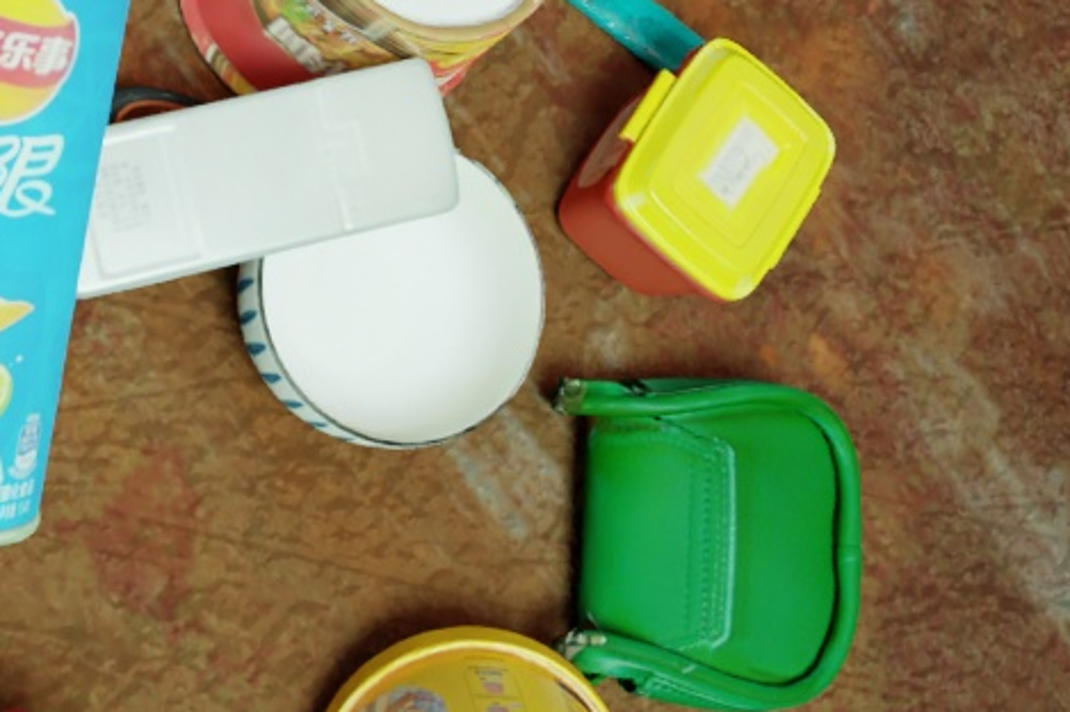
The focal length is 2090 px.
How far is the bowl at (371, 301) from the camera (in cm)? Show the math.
Endpoints: (267, 387), (536, 247)
True size ≈ 11.5 cm
Apparent size = sqrt((536 - 267)^2 + (387 - 247)^2) = 303 px
Distance = focal length * true size / apparent size = 2090 * 11.5 / 303 = 79.3 cm
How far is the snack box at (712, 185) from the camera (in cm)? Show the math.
Endpoints: (783, 80), (618, 281)
True size ≈ 10.5 cm
Apparent size = sqrt((783 - 618)^2 + (281 - 80)^2) = 260 px
Distance = focal length * true size / apparent size = 2090 * 10.5 / 260 = 84.4 cm
